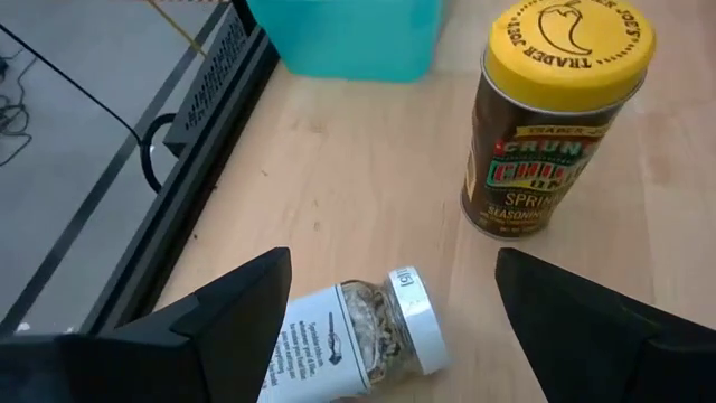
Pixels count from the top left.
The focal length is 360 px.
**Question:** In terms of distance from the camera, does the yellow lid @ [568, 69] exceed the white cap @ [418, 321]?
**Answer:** No

